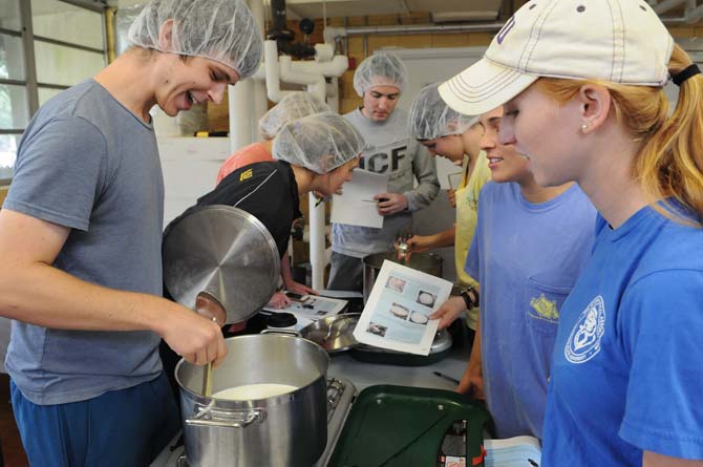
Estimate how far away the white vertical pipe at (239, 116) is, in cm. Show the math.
Edge pixels: (240, 81), (242, 147)
Actual size parallel to the image plane ≈ 33.1 cm
Size in pixels = √((242 − 240)² + (147 − 81)²) = 66 px
Focal length ≈ 520 px
Depth = focal length × actual size ÷ size in pixels = 520 × 33.1 ÷ 66 = 260.8 cm
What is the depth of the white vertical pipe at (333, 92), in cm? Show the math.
Edge pixels: (333, 77), (333, 110)
Actual size parallel to the image plane ≈ 22.0 cm
Size in pixels = 110 − 77 = 33 px
Depth = focal length × actual size ÷ size in pixels = 520 × 22.0 ÷ 33 = 346.7 cm
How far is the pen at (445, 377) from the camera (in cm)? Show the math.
Edge pixels: (433, 372), (459, 382)
Actual size parallel to the image plane ≈ 7.0 cm
Size in pixels = √((459 − 433)² + (382 − 372)²) = 28 px
Depth = focal length × actual size ÷ size in pixels = 520 × 7.0 ÷ 28 = 130.0 cm
